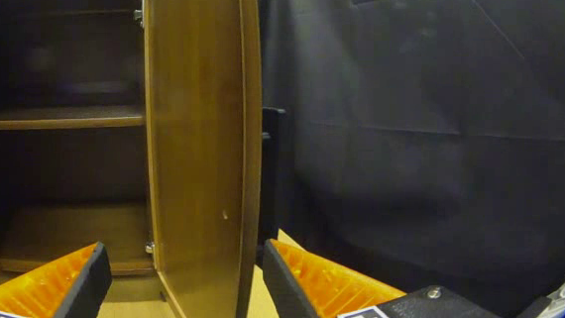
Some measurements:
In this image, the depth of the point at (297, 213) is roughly 105 centimeters.
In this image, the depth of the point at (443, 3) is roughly 60 centimeters.
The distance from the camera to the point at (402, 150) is 76 centimeters.
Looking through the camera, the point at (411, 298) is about 9 centimeters away.
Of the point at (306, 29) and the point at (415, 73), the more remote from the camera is the point at (306, 29).
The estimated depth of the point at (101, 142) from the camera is 65 centimeters.
